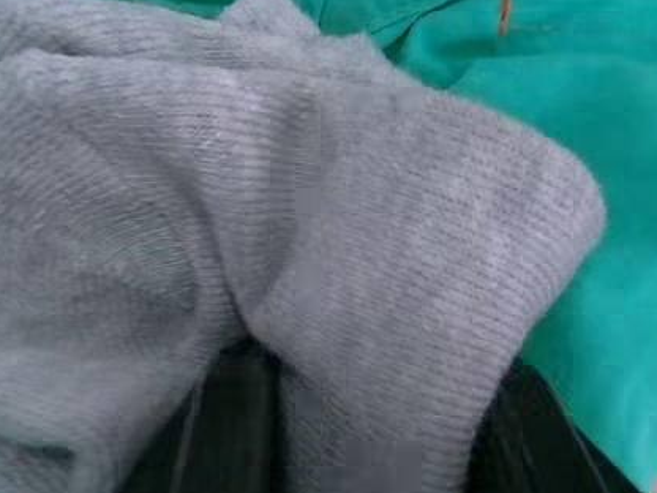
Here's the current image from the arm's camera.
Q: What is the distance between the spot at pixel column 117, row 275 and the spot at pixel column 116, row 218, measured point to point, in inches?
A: ~0.3 in
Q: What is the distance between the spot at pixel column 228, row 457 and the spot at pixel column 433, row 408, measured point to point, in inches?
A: ~0.9 in
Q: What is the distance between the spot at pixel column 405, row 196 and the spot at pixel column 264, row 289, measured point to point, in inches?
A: ~0.9 in
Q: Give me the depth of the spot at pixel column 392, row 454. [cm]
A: ~6.7 cm
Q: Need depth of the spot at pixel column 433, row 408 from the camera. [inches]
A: ~2.6 in
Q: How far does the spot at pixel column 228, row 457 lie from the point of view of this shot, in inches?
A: ~2.4 in
